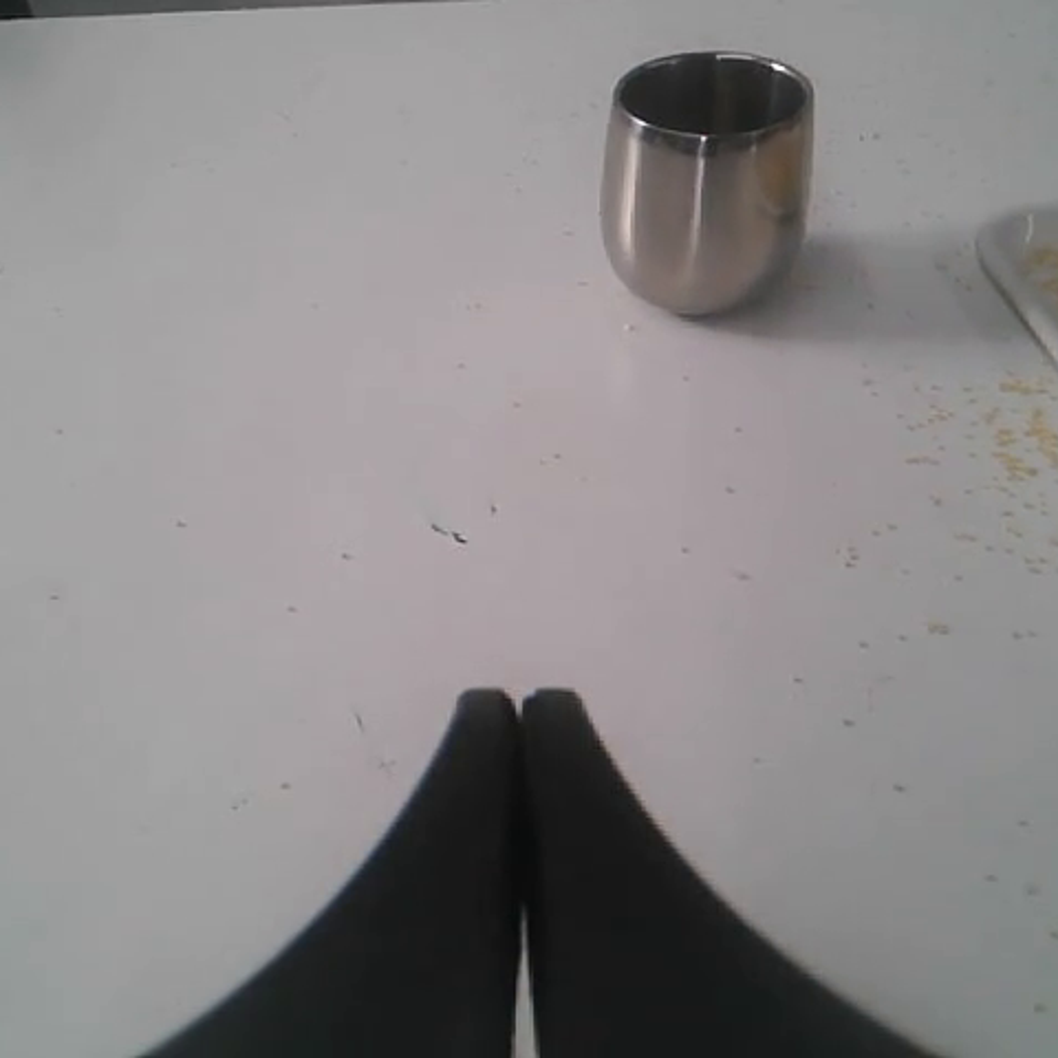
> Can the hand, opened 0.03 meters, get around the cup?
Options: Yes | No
No
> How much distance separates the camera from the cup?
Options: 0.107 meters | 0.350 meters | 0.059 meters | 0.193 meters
0.350 meters
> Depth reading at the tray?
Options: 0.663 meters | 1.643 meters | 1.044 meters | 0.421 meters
0.421 meters
